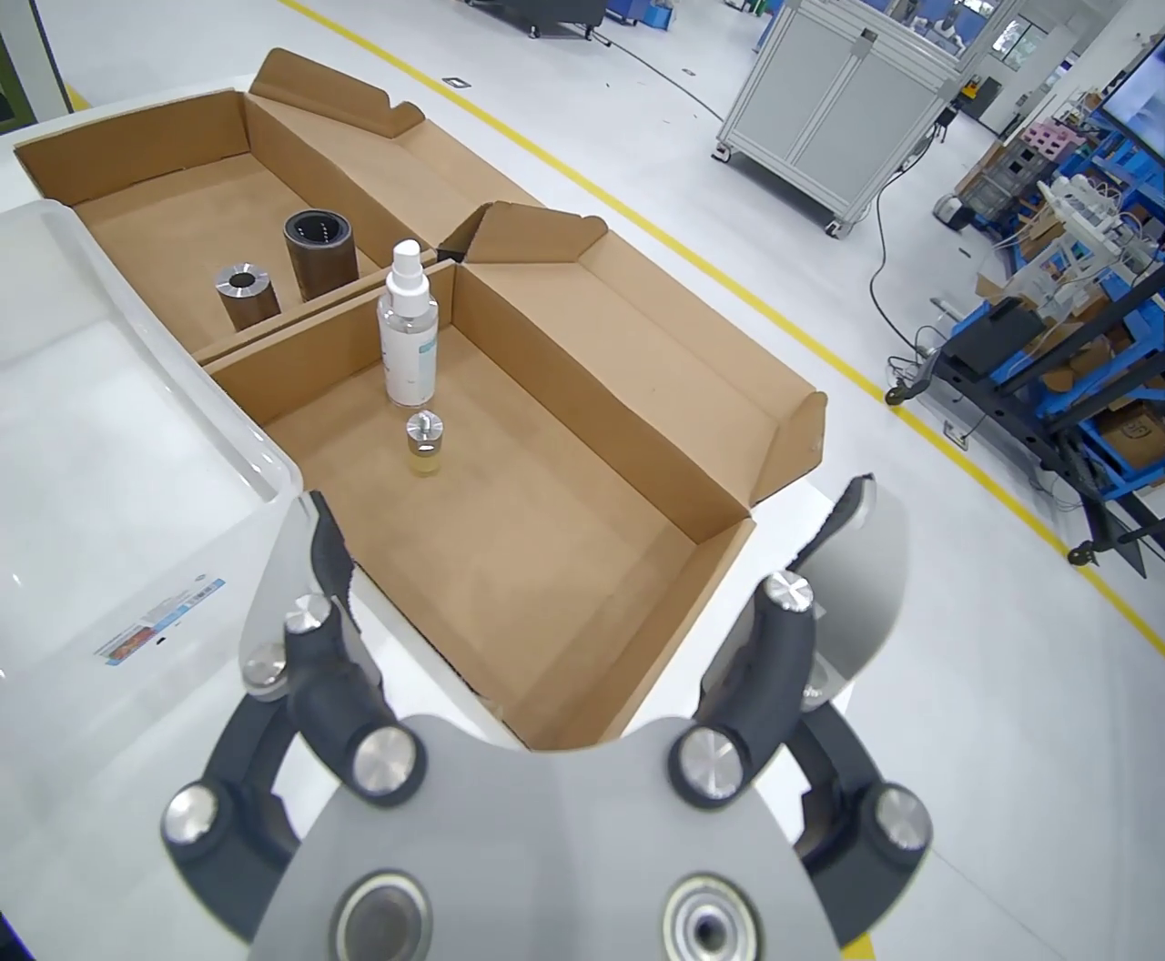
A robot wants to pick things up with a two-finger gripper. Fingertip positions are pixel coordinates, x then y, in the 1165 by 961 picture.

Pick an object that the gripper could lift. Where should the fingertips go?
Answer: [[393, 449], [454, 449]]

